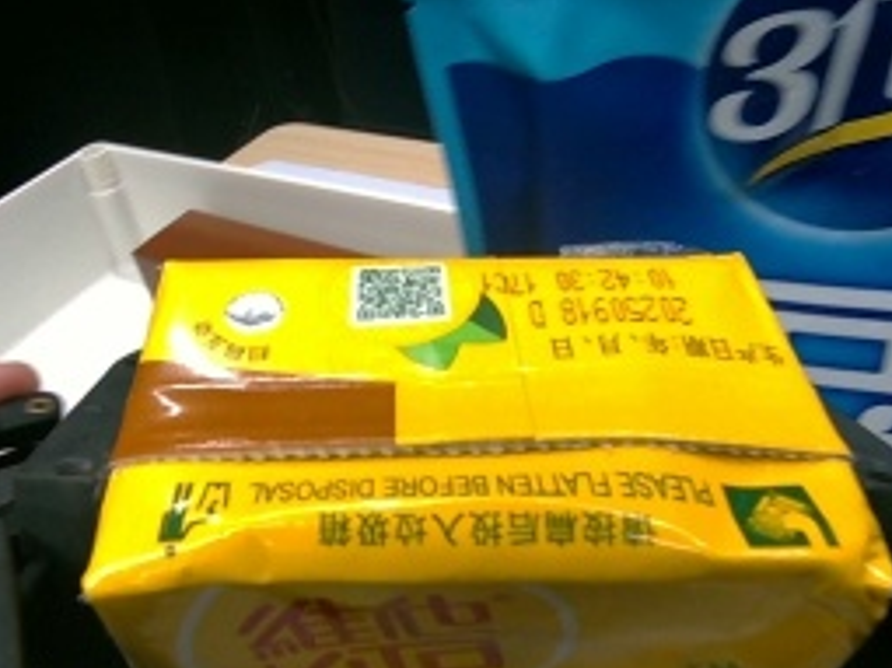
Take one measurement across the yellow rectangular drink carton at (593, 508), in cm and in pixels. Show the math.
Actual size ~ 6.8 cm
Edges: (103, 508), (869, 508)
Size in the image = 869 - 103 = 766 px
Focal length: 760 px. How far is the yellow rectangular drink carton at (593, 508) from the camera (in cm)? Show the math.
Depth = focal length * actual size / size in the image = 760 * 6.8 / 766 = 6.7 cm
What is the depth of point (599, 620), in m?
0.07
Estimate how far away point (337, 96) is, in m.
1.59
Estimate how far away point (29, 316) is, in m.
0.45
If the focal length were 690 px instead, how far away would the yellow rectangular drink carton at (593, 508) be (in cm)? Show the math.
Depth = focal length * actual size / size in the image = 690 * 6.8 / 766 = 6.1 cm
